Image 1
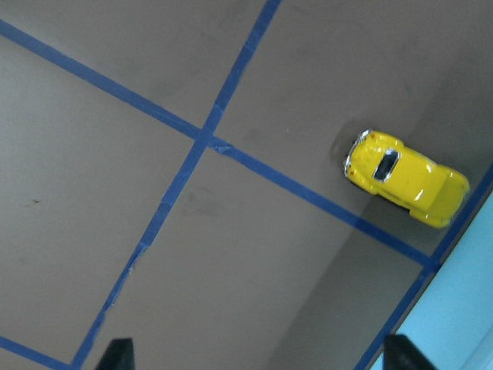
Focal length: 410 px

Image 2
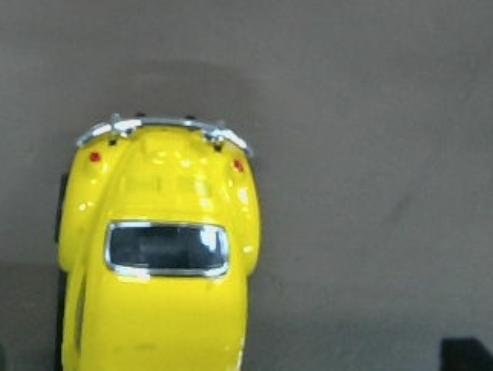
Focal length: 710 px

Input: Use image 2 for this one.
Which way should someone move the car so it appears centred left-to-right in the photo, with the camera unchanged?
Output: right
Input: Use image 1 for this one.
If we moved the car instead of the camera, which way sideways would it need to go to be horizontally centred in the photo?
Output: left
